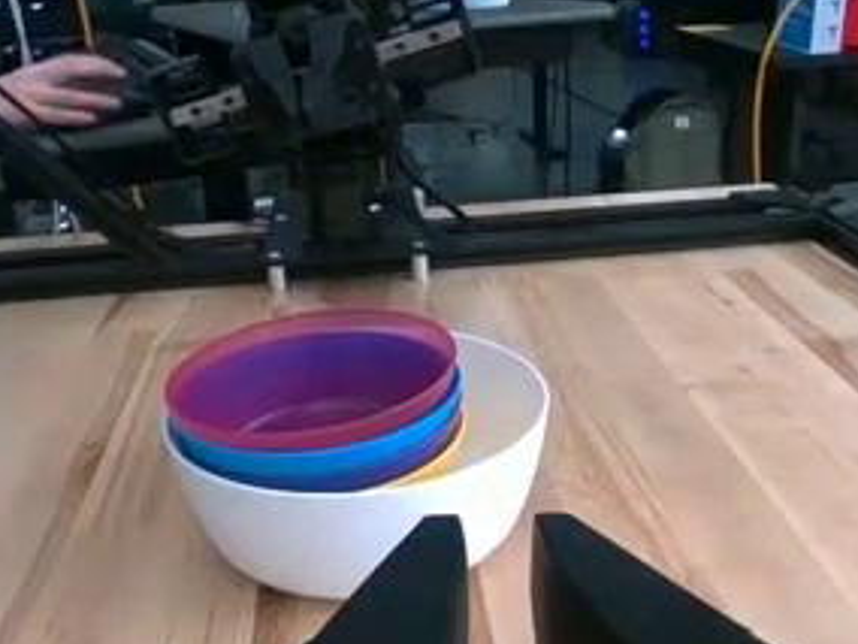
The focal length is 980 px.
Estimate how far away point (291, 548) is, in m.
0.34
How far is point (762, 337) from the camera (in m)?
0.60
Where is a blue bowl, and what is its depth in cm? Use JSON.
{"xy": [255, 467], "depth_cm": 34.8}
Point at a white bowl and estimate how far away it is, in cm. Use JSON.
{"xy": [309, 542], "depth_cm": 33.2}
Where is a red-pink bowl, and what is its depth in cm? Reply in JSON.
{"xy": [327, 379], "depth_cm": 44.7}
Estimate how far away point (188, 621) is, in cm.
37.2
